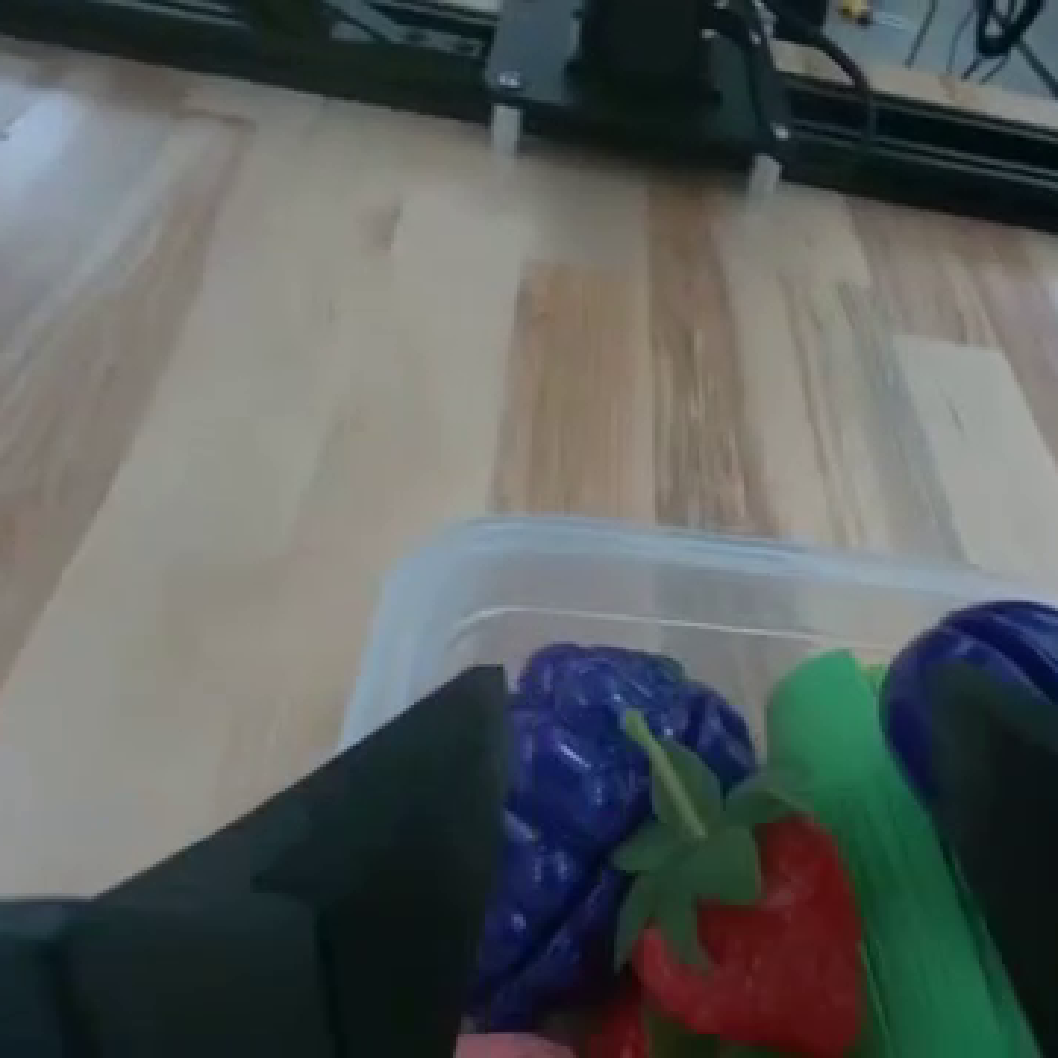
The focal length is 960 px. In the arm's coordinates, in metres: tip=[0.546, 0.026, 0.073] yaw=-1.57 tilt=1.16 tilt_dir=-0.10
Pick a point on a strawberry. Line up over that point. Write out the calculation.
Strawberry: pixel (739, 936)
Where the gripper would land: (648, 844)
Offset right in the picture: about 0.010 m
Offset up in the picture: about -0.014 m
Picture right, in the arm's axes = (cos(yaw), sin(yaw)) = (cos(-1.57), sin(-1.57)) = (0.001, -1.000)
Picture up, in the arm's axes = (-sin(yaw), cos(yaw)) = (1.000, 0.001)
Move = offset right * picture right + offset up * picture up = 0.010 * (0.001, -1.000) + (-0.014) * (1.000, 0.001) = (-0.014, -0.010) m
New position = tip + move = (0.546, 0.026) + (-0.014, -0.010) = (0.532, 0.016) m
Distance to move = sqrt((-0.014)^2 + (-0.010)^2) = 0.017 m
Lined up already (within 0.02 m)? 0.017 < 0.02, so yes
